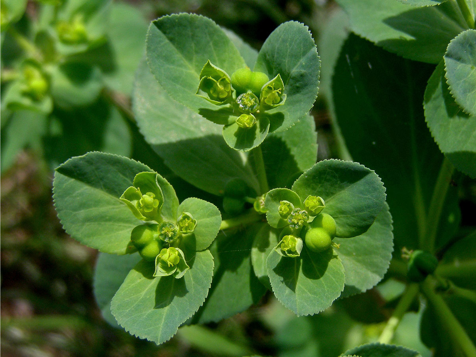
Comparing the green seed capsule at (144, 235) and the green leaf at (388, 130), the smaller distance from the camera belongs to the green seed capsule.
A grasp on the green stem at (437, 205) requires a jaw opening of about 2 mm.
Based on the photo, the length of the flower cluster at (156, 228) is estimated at 12 mm.
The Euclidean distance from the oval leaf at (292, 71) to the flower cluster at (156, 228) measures 22 mm.
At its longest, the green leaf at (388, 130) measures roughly 31 mm.
